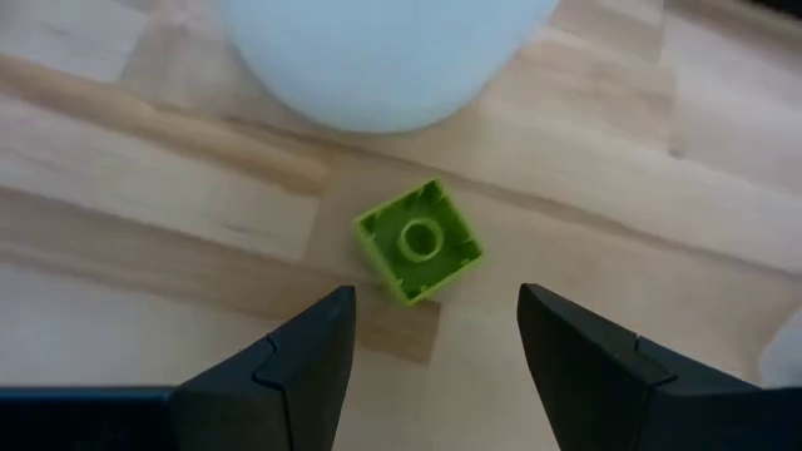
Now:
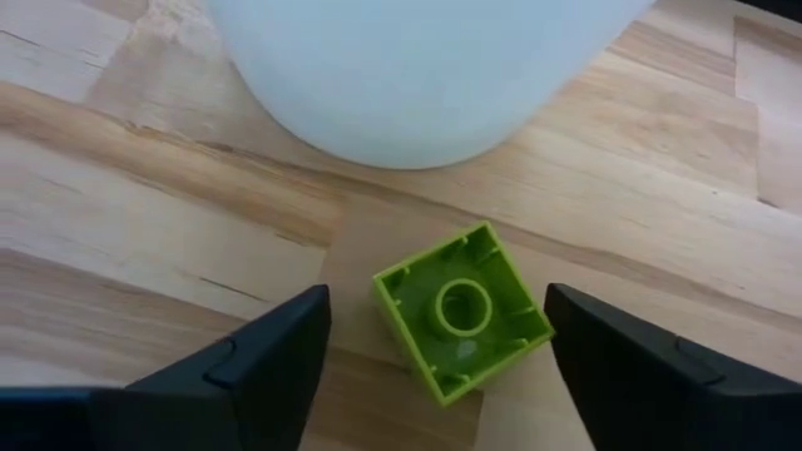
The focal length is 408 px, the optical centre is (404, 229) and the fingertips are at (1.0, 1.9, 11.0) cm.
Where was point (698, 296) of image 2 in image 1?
[615, 231]
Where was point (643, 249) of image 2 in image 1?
[571, 195]
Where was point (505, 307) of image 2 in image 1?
[452, 239]
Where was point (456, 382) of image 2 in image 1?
[418, 292]
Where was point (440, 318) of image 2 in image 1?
[405, 248]
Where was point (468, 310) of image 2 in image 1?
[424, 241]
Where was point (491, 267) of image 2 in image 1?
[440, 210]
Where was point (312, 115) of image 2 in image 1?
[303, 94]
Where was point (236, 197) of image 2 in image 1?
[245, 159]
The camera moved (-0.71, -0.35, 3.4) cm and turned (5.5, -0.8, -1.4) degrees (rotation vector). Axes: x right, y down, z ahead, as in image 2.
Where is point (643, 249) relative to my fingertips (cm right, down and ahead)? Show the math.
Match in image 1: (571, 195)
Lens distortion: small
With the camera's turn undone = (571, 195) rotated by (-5.5, 0.8, 1.4) degrees = (578, 238)
Parallax in x = 578 − 643 = -65 px
Pixels from centre = 578 − 404 = 174 px
Depth = (focal length × move right − pixels from centre × move ahead) ÷ parallax = (408 × (-0.71) − 174 × 3.4) ÷ (-65) = (-289.68 − 591.6) ÷ (-65) = -881.28 ÷ (-65) = 13.6 cm
Right of the camera = (x − centre x) × depth ÷ focal length = (643 − 404) × 13.6 ÷ 408 = 8.0 cm
Down from the camera = (y − centre y) × depth ÷ focal length = (249 − 229) × 13.6 ÷ 408 = 0.7 cm
Offset = (right, down, depth) − fingertips = (8.0, 0.7, 13.6) − (1.0, 1.9, 11.0) = (7.0, -1.2, 2.6) cm
Between the fingers? no
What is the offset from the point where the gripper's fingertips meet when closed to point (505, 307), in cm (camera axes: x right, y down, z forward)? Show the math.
Match in image 1: (452, 239)
Lens distortion: small
With the camera's turn undone = (452, 239) rotated by (-5.5, 0.8, 1.4) degrees = (457, 280)
Parallax in x = 457 − 505 = -48 px
Pixels from centre = 457 − 404 = 53 px
Depth = (focal length × move right − pixels from centre × move ahead) ÷ parallax = (408 × (-0.71) − 53 × 3.4) ÷ (-48) = (-289.68 − 180.2) ÷ (-48) = -469.88 ÷ (-48) = 9.8 cm
Right of the camera = (x − centre x) × depth ÷ focal length = (505 − 404) × 9.8 ÷ 408 = 2.4 cm
Down from the camera = (y − centre y) × depth ÷ focal length = (307 − 229) × 9.8 ÷ 408 = 1.9 cm
Offset = (right, down, depth) − fingertips = (2.4, 1.9, 9.8) − (1.0, 1.9, 11.0) = (1.4, 0.0, -1.2) cm
Between the fingers? yes
